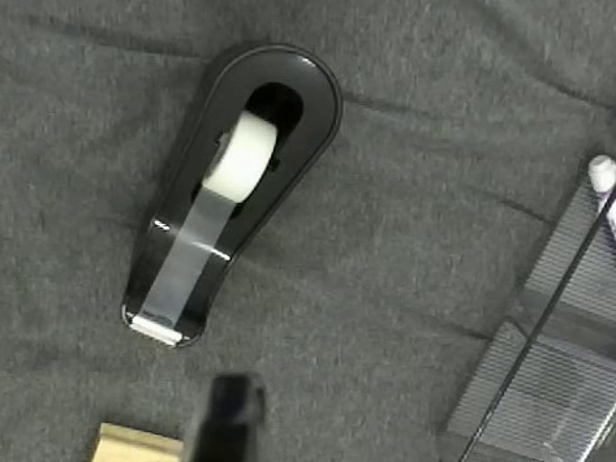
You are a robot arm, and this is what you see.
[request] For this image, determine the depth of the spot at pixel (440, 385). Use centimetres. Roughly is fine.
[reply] Around 61 cm.
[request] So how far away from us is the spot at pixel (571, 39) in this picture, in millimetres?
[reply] Depth: 538 mm.
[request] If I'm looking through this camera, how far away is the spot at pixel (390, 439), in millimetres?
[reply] Its depth is about 616 mm.
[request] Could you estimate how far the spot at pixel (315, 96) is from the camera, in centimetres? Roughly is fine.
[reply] About 47 cm.
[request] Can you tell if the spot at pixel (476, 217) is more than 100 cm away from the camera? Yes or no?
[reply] No.
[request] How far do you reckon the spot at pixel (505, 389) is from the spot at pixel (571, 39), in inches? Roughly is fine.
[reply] They're about 9 in apart.
